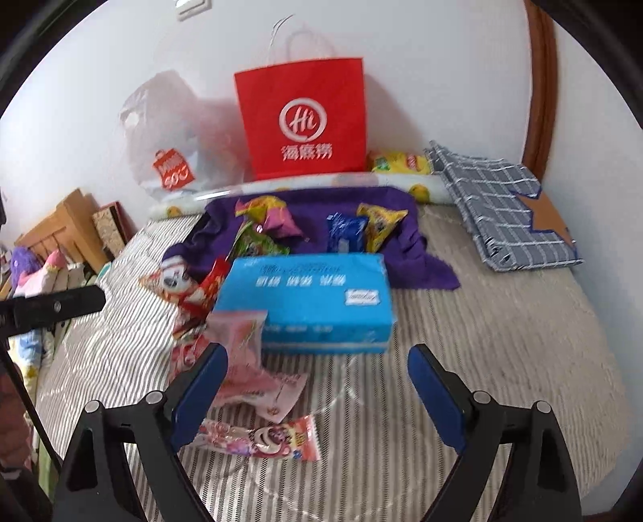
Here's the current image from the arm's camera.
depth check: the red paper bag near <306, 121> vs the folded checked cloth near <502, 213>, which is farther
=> The red paper bag
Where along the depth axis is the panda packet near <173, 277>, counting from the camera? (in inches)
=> 9.2 inches
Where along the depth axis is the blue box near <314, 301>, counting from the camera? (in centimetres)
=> 20.2 centimetres
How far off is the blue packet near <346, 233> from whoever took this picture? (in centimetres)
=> 29.6 centimetres
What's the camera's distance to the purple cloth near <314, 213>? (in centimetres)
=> 41.4 centimetres
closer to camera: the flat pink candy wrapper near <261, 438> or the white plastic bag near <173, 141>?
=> The flat pink candy wrapper
